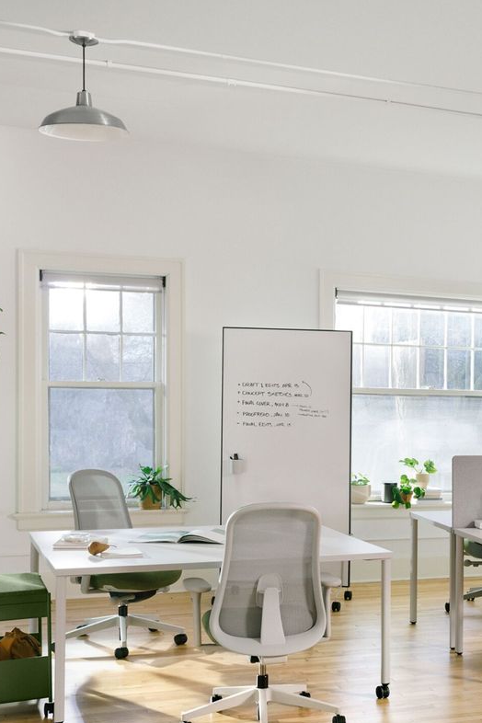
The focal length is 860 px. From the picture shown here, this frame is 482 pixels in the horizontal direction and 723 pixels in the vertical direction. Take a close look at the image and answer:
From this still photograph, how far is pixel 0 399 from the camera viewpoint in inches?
225

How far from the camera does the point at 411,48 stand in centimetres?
429

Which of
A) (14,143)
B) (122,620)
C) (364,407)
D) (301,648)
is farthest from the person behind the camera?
(364,407)

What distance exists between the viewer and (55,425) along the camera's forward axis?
5.95m

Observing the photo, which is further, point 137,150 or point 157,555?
point 137,150

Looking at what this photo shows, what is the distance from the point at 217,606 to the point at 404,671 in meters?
1.51

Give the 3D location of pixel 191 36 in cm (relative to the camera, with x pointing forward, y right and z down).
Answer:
(413, -23, -154)

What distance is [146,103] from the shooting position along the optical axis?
5.30 m

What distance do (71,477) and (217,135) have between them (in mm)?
2657

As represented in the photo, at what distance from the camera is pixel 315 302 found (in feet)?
21.7

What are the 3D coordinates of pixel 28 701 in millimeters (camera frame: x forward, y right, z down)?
(3818, -960, 1532)

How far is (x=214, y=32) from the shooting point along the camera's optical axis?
4.09 metres

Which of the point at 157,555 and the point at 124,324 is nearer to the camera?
the point at 157,555

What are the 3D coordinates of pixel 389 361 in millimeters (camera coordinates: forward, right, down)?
(6968, 1195, -2)

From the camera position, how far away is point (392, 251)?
6847mm

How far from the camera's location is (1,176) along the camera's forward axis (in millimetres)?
5791

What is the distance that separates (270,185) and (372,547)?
3.36m

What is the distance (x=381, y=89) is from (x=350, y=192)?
5.96 feet

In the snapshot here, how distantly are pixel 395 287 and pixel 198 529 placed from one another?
3171 millimetres

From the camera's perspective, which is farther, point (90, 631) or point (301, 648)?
point (90, 631)

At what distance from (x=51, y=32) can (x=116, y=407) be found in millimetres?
2747

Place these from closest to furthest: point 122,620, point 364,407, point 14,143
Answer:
point 122,620 → point 14,143 → point 364,407

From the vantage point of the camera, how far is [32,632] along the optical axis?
4.24 m
